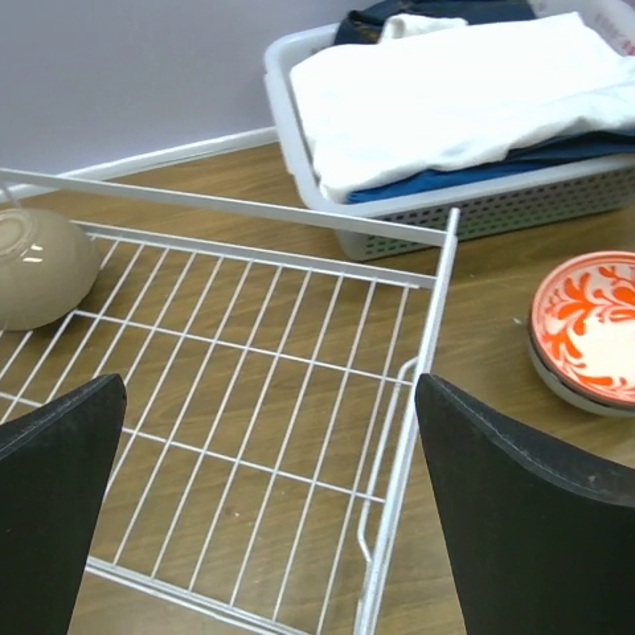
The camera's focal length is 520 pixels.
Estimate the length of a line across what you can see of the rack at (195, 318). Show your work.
Physical size: about 29.2 cm
Opposite edges: (115, 581), (167, 190)
Size in pixels = sqrt((167 - 115)^2 + (581 - 190)^2) = 394 px
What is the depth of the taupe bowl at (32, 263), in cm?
42.4
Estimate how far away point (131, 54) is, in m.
0.517
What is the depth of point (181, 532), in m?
0.367
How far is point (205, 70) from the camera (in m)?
0.546
